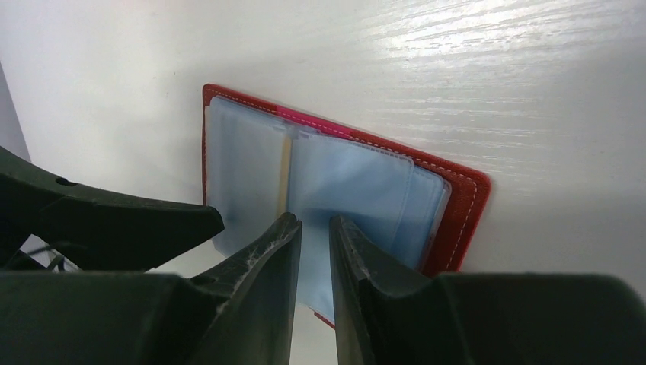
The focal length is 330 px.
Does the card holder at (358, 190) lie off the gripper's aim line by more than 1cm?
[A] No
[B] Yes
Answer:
[B] Yes
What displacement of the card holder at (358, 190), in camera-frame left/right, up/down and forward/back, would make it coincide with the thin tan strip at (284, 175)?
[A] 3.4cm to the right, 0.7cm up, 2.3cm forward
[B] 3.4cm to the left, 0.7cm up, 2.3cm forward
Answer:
[B] 3.4cm to the left, 0.7cm up, 2.3cm forward
